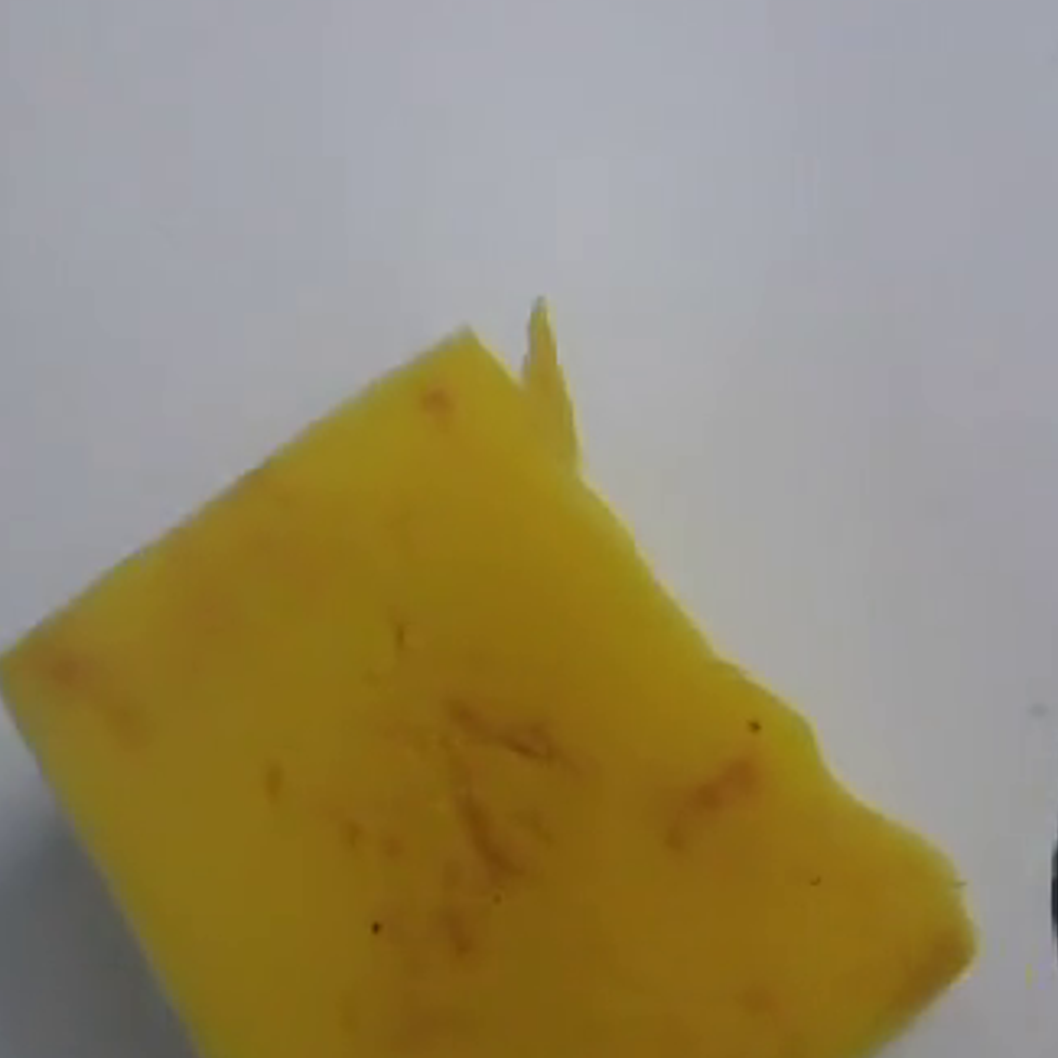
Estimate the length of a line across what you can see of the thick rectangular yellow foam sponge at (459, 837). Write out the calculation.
Physical size: about 9.1 cm
Edge pixels: (192, 1036), (712, 650)
Size in pixels = sqrt((712 - 192)^2 + (1036 - 650)^2) = 648 px
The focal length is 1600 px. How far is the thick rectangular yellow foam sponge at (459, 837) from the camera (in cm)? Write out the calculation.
Depth = focal length * physical size / size in pixels = 1600 * 9.1 / 648 = 22.5 cm
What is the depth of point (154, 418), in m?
0.338
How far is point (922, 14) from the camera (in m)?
0.333
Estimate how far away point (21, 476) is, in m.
0.340
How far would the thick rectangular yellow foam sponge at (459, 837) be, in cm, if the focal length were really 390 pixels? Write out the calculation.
Depth = focal length * physical size / size in pixels = 390 * 9.1 / 648 = 5.5 cm
